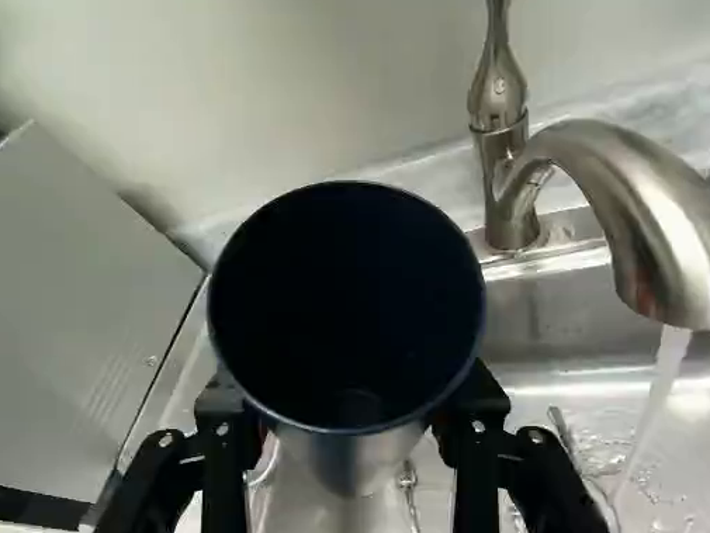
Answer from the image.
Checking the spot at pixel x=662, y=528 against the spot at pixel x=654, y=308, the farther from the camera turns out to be the spot at pixel x=662, y=528.
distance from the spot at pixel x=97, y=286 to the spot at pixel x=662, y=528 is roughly 715 millimetres
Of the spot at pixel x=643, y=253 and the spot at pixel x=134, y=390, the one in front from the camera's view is the spot at pixel x=643, y=253.
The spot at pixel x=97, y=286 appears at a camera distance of 413 millimetres.
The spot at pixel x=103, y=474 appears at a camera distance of 374 millimetres.
